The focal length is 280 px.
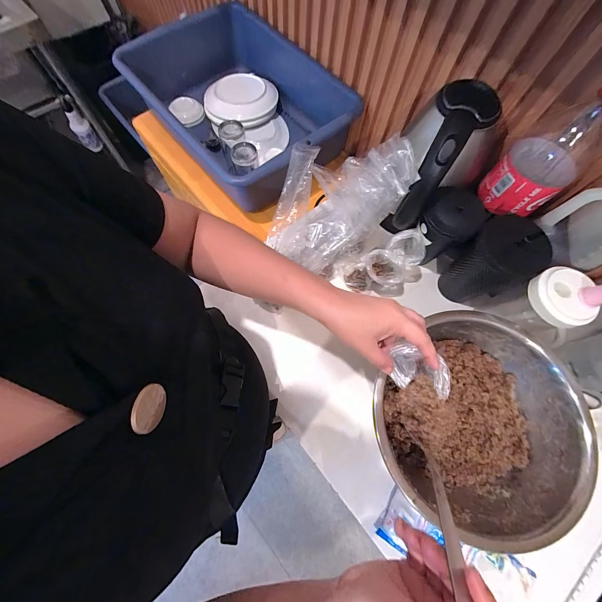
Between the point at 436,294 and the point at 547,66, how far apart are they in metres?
0.359

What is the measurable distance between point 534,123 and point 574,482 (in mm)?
510

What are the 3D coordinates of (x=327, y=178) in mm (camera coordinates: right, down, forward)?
(42, -194, 435)

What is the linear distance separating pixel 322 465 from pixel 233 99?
0.894 metres

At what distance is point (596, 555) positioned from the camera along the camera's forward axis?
1.330ft

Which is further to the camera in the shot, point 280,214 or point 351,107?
point 351,107

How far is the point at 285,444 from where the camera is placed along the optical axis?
44.75 inches

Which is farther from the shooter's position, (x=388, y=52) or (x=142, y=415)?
(x=388, y=52)

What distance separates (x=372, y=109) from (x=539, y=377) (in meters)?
0.618

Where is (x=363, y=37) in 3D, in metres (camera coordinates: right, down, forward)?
(0.126, -0.529, 0.555)

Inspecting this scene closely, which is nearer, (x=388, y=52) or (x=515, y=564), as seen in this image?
(x=515, y=564)

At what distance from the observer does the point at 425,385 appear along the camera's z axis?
0.266 meters

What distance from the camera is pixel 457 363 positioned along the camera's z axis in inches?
17.13

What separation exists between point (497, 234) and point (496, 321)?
0.128m

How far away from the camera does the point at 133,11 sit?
42.33 inches

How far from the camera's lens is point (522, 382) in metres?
0.440

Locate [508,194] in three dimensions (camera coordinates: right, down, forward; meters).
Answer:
(0.311, -0.160, 0.415)

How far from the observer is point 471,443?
1.395 feet

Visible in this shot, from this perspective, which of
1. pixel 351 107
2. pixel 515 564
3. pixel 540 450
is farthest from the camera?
pixel 351 107

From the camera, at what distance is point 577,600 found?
388 millimetres

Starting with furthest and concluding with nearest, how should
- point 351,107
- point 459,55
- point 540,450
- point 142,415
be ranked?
1. point 351,107
2. point 459,55
3. point 540,450
4. point 142,415

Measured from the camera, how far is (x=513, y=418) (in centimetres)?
42.9

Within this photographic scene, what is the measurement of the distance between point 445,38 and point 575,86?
8.16 inches
